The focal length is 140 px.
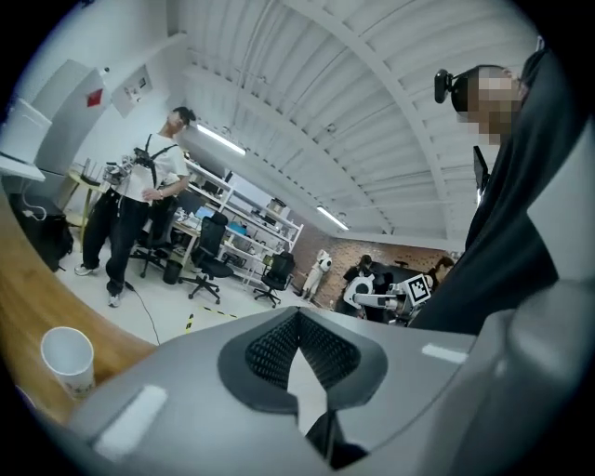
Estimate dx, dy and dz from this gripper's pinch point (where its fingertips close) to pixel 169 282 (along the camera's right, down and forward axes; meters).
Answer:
(-1.617, 0.543, 1.255)

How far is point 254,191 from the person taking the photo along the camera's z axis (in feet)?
16.56

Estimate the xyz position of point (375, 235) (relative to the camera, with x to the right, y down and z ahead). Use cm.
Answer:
(221.2, 1.3, 366.5)

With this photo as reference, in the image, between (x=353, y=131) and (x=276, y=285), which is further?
(x=276, y=285)

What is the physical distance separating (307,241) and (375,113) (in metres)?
5.30

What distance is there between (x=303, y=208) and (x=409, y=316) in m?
4.12

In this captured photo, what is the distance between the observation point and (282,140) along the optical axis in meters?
2.33

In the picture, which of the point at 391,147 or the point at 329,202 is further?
the point at 329,202

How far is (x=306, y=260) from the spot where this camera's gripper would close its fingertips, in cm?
559.9

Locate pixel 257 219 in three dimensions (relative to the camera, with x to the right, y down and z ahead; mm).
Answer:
(-1015, -393, 3488)

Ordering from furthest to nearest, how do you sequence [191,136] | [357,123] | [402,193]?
[191,136] → [402,193] → [357,123]

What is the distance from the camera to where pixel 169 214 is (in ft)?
4.18

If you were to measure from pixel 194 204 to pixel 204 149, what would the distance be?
5.639 feet

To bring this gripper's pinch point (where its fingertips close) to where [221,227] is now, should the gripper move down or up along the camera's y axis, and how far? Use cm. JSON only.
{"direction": "up", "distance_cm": 17.1}

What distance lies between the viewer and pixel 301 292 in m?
4.34

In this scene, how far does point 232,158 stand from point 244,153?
979mm

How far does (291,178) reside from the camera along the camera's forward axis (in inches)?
138.82

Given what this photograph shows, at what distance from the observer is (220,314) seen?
145.9 cm

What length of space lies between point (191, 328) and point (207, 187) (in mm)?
3656

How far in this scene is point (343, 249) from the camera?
4.43 m

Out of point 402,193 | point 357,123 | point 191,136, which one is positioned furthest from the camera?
point 191,136

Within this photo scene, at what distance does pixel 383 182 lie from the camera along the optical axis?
2.15 meters

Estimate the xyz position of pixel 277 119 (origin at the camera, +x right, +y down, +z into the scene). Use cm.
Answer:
(-29.3, -176.0, 176.2)

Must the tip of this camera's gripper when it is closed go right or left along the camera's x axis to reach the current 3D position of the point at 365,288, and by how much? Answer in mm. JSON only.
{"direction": "right", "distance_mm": 935}

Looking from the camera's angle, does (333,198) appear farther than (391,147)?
Yes

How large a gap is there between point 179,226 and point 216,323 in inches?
53.13

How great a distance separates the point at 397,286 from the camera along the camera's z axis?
318 millimetres
